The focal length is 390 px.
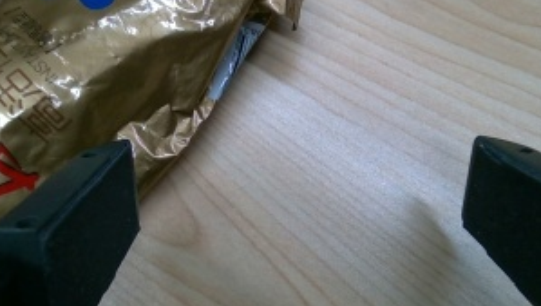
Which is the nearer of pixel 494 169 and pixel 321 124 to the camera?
pixel 494 169

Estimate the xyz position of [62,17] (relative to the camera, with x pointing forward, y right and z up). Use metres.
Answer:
(0.101, -0.055, 0.036)

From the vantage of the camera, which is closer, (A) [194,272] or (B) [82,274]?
(B) [82,274]

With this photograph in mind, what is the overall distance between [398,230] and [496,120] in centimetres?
4.9

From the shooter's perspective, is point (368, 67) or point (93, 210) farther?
point (368, 67)

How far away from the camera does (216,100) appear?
11.7cm

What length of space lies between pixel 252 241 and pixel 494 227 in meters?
0.059

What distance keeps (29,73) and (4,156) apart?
0.021 m

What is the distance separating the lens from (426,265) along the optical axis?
0.107m

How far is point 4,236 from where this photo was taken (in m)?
0.055

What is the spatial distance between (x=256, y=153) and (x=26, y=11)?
0.075m

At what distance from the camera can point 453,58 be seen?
13.1 cm

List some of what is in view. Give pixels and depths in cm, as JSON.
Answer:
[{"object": "gold foil packet", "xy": [55, 82], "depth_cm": 9.4}]

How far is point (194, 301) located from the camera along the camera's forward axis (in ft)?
0.340

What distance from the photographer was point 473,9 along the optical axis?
0.138 meters

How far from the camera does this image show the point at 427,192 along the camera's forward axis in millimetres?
114

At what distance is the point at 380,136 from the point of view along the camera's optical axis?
0.120 metres

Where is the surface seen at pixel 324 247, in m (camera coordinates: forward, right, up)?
(0.108, 0.015, -0.025)
